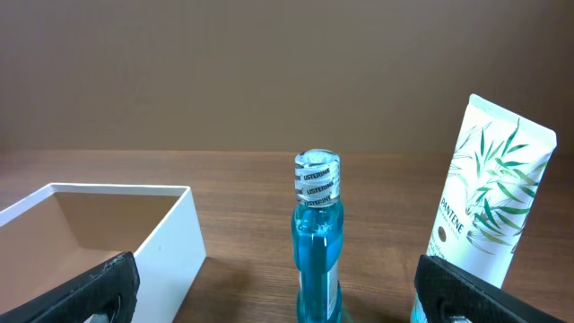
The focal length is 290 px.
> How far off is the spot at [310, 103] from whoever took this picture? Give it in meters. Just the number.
0.580
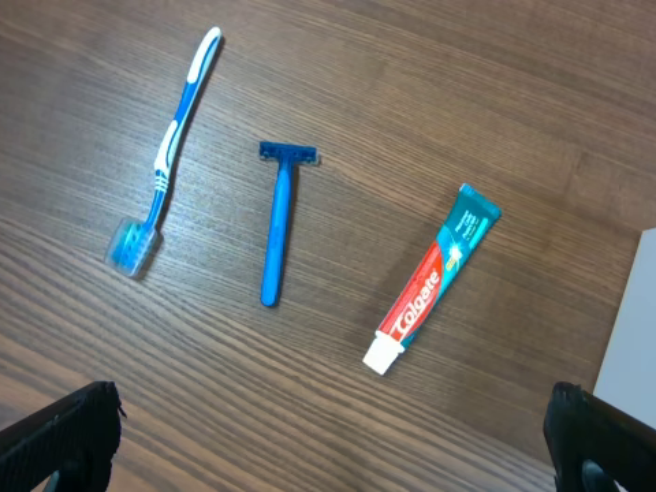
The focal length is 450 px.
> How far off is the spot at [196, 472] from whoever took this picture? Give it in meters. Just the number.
0.285
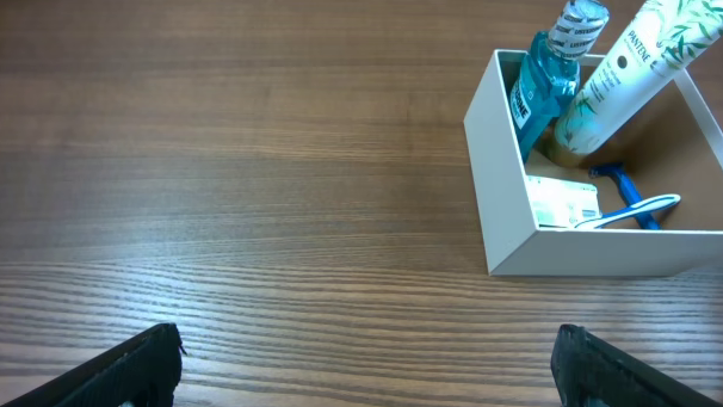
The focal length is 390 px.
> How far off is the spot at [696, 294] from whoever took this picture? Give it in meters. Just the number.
0.359
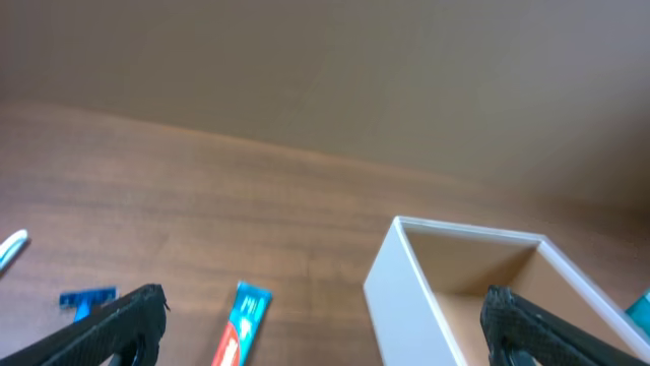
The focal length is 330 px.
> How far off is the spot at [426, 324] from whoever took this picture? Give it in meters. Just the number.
0.242
